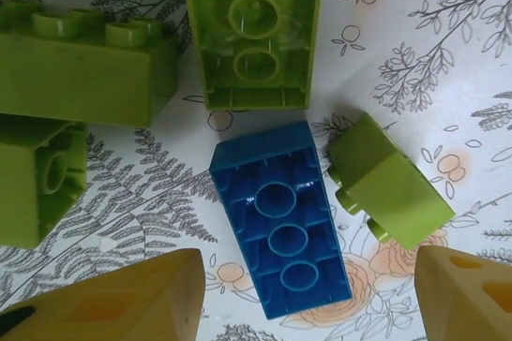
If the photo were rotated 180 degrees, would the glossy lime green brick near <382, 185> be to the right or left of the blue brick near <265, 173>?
left
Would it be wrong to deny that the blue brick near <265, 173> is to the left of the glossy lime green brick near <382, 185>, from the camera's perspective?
yes
